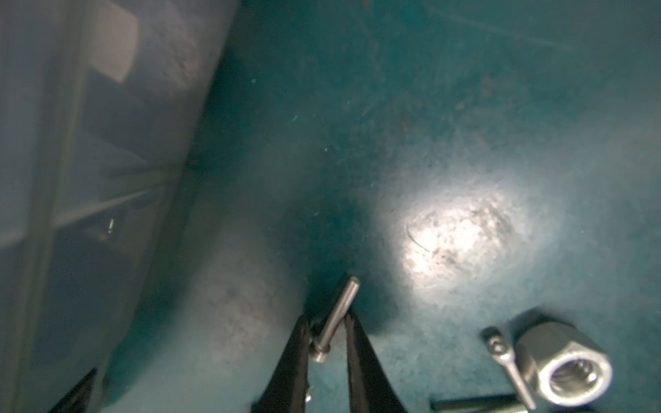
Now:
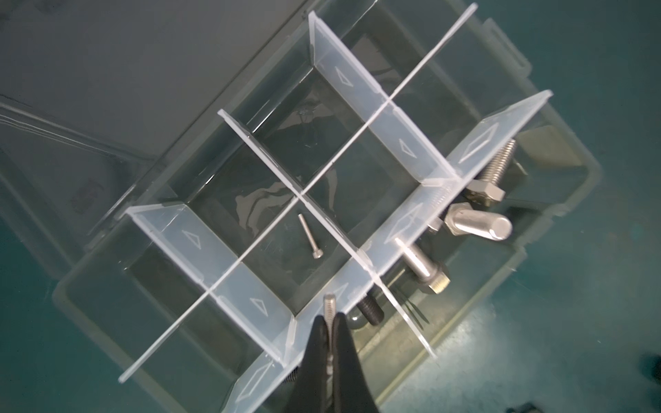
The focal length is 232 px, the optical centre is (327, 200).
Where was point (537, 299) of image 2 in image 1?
[539, 58]
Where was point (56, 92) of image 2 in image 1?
out of view
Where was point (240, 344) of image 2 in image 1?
out of view
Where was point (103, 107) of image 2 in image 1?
out of view
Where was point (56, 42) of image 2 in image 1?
out of view
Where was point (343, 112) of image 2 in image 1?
out of view
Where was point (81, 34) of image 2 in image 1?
out of view
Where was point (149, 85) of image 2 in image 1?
out of view
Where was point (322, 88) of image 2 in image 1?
out of view
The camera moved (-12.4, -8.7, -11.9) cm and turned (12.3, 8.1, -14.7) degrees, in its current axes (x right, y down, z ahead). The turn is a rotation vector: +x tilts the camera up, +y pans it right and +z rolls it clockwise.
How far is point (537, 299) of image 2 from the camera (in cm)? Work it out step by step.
Match in image 1: (539, 58)
Lens distortion: small, but non-square pixels can throw off triangulation
Estimated depth ≈ 19.8 cm
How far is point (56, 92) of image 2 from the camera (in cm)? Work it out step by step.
Match in image 1: out of view, so can't triangulate
Estimated depth ≈ 17.5 cm
